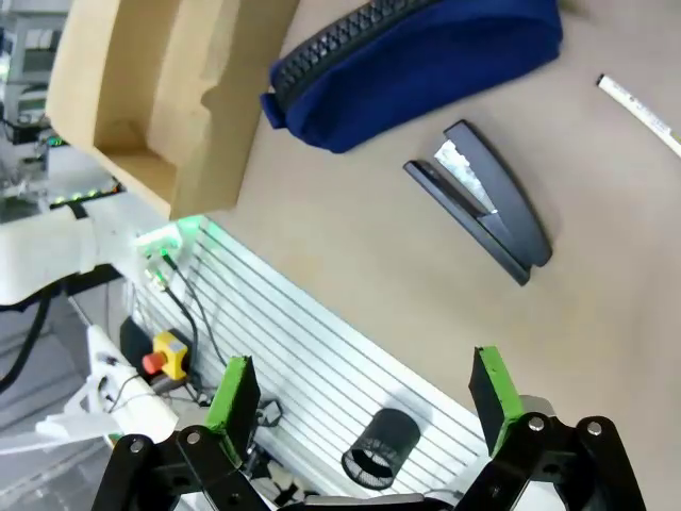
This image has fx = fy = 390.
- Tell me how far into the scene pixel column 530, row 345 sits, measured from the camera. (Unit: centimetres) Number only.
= 28.5
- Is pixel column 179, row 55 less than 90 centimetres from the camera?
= yes
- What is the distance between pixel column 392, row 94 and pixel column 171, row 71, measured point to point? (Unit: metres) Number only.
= 0.324
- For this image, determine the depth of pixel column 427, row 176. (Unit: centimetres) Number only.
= 27.5
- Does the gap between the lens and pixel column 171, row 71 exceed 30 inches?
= no
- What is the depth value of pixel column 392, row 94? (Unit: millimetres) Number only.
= 273
